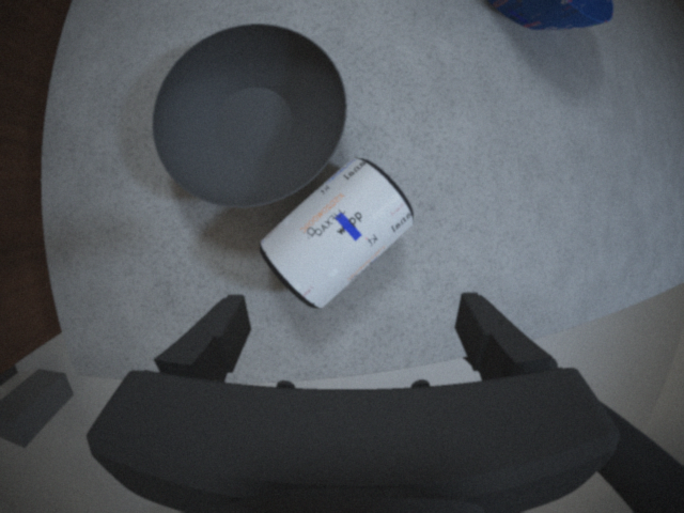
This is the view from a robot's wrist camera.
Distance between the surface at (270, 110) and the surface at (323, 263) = 155 mm
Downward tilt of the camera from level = 77°
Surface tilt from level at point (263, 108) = 0°
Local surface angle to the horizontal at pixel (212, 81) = 39°
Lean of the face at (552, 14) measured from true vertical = 14°
